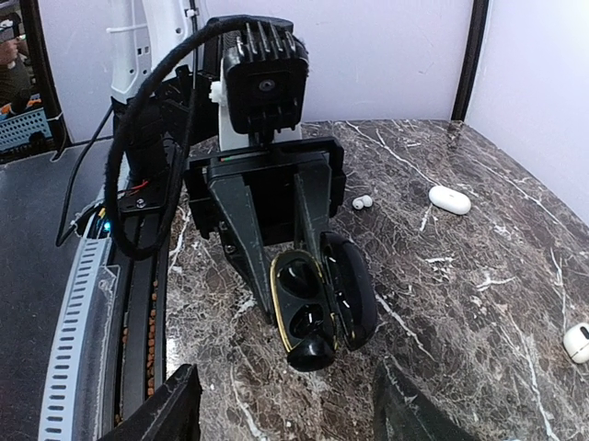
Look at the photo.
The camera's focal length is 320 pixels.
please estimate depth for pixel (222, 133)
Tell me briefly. Pixel (222, 133) is at a depth of 0.186 m.
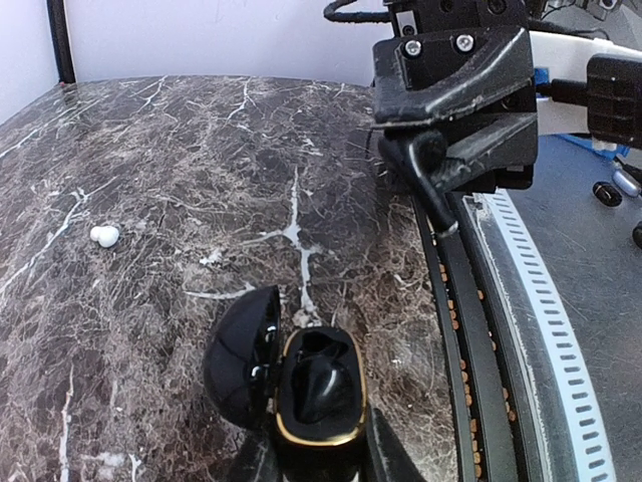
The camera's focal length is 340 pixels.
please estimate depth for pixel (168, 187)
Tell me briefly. Pixel (168, 187) is at a depth of 0.317 m.
